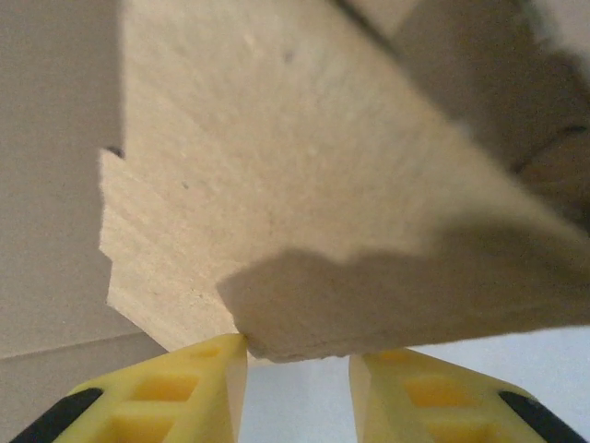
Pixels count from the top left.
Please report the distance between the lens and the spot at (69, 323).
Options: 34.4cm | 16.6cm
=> 16.6cm
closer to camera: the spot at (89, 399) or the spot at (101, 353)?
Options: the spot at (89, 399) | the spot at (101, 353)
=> the spot at (89, 399)
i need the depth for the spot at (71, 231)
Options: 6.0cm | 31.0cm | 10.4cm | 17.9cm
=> 17.9cm
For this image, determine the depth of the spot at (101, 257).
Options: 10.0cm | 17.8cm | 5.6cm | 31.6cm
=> 17.8cm
